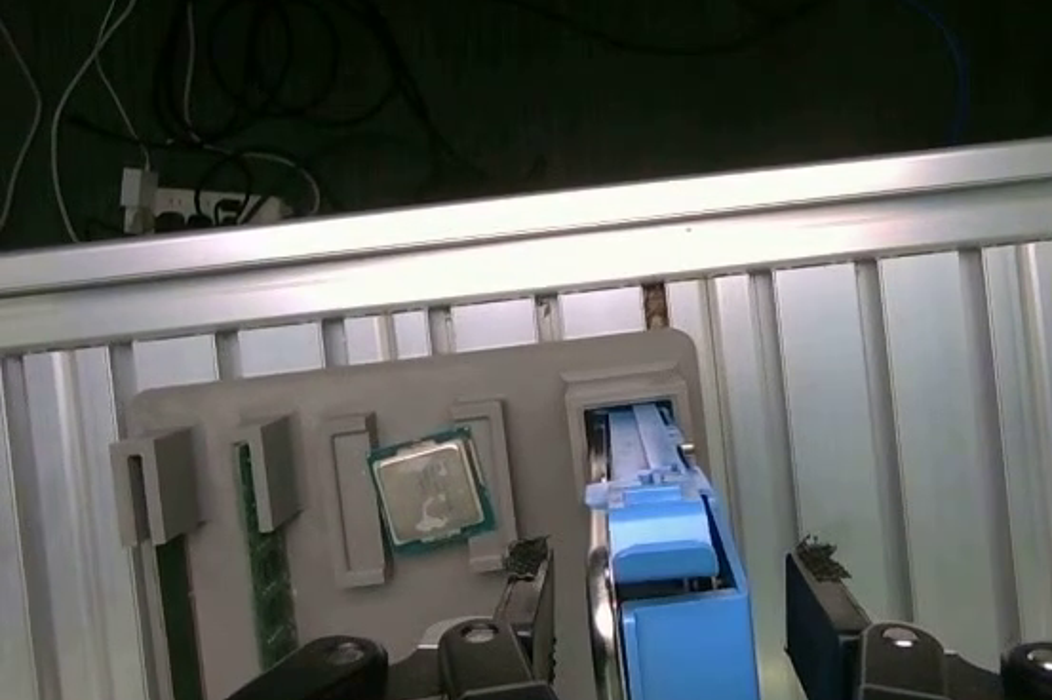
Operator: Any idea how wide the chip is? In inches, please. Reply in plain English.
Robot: Looks like 1.4 inches.
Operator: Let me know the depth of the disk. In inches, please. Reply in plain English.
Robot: 4.7 inches.
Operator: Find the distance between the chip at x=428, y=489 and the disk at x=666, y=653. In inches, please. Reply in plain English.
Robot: Best guess: 6.1 inches.
